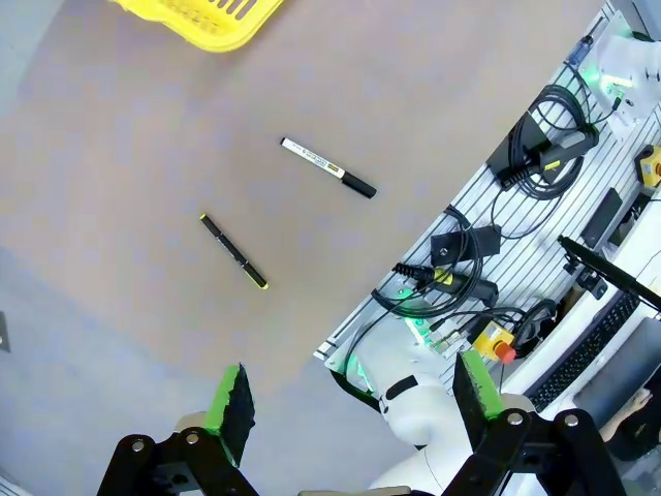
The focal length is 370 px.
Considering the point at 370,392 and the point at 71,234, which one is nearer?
the point at 71,234

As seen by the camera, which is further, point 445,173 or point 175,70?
point 445,173

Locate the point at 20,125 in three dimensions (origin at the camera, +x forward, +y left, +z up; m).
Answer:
(0.368, 0.427, 0.172)

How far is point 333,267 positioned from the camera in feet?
1.715

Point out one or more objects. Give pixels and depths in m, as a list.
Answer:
- control box (485, 331): 0.755 m
- pen (233, 251): 0.485 m

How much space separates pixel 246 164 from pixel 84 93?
0.787 ft

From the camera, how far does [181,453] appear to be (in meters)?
0.091

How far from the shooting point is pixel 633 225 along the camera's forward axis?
72.8 cm

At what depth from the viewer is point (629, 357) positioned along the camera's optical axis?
820 mm

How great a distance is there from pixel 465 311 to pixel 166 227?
0.587 m

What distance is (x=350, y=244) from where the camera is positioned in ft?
1.682

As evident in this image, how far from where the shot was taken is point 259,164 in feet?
1.476

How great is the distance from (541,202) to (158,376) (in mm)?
1735

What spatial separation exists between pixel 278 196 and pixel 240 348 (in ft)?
0.814

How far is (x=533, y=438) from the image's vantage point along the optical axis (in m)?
0.082

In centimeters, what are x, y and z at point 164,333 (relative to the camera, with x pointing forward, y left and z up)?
(52.7, 25.1, -12.7)

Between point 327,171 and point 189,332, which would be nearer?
point 327,171

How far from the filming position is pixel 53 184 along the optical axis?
0.411 meters
